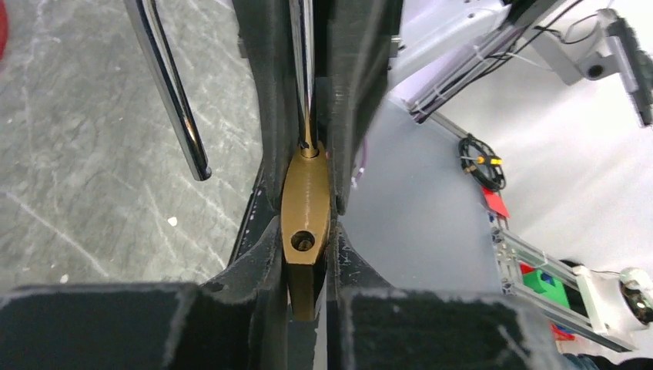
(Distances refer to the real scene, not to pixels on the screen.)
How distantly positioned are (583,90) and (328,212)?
40.70 inches

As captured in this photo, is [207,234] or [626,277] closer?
[207,234]

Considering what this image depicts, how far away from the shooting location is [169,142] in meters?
0.41

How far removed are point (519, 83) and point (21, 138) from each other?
101.6 centimetres

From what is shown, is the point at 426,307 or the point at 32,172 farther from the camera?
the point at 32,172

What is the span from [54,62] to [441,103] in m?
0.66

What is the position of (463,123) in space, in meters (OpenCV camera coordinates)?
(0.400, -0.183, 0.957)

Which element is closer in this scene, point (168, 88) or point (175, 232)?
point (168, 88)

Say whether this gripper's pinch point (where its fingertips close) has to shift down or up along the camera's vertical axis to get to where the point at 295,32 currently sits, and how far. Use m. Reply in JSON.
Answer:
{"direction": "up", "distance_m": 0.066}

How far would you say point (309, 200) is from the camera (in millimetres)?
115

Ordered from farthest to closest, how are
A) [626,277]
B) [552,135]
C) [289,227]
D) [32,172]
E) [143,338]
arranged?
1. [552,135]
2. [626,277]
3. [32,172]
4. [289,227]
5. [143,338]

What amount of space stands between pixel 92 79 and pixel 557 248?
1.62 m

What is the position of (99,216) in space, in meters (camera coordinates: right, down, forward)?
(-0.225, 0.029, 0.328)

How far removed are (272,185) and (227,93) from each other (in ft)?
1.39

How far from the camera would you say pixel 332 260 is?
0.315ft

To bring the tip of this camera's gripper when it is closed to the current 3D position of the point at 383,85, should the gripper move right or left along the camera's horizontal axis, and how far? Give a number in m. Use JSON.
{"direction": "right", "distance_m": 0.033}

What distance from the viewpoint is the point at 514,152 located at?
40.87 inches

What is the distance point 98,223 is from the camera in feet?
1.06

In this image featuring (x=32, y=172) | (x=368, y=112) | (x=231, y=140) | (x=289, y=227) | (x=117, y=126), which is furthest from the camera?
(x=231, y=140)

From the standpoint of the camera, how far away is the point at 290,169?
0.406 feet

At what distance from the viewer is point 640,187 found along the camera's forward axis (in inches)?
40.81

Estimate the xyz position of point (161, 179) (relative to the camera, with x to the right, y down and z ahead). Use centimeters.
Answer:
(-18.9, -0.8, 38.0)

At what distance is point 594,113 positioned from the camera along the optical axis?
2.937 ft

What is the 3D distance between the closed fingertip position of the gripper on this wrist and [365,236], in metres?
0.37

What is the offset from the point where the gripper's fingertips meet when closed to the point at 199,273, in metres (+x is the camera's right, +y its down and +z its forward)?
(-0.129, 0.074, 0.204)

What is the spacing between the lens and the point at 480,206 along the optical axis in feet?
2.42
